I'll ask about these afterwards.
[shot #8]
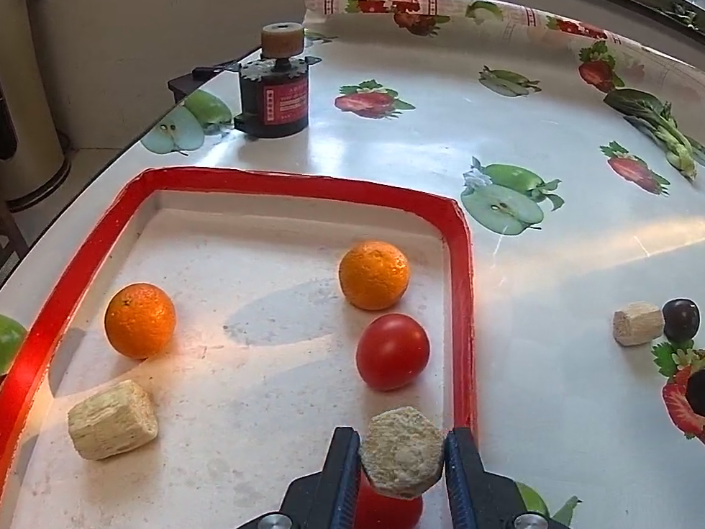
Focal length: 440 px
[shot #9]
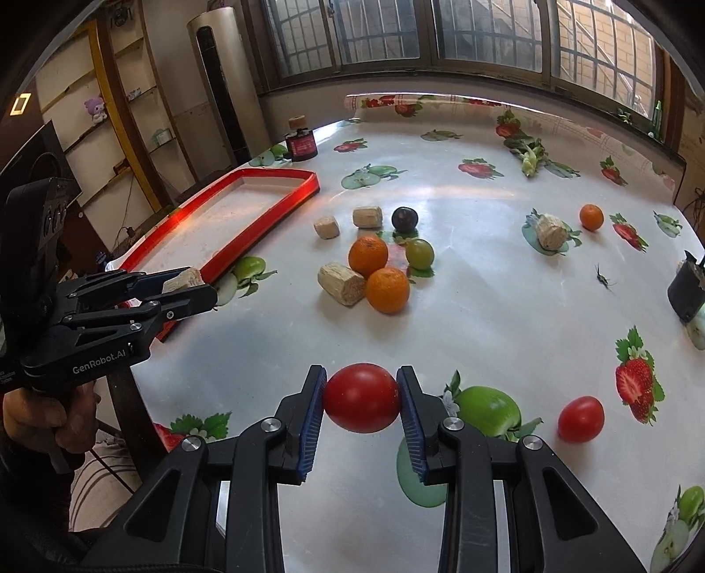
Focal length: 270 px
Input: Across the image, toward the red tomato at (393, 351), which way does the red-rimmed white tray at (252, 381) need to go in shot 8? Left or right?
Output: right
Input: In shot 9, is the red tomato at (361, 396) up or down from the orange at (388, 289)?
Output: down
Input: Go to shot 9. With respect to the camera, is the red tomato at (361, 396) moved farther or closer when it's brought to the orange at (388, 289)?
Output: farther
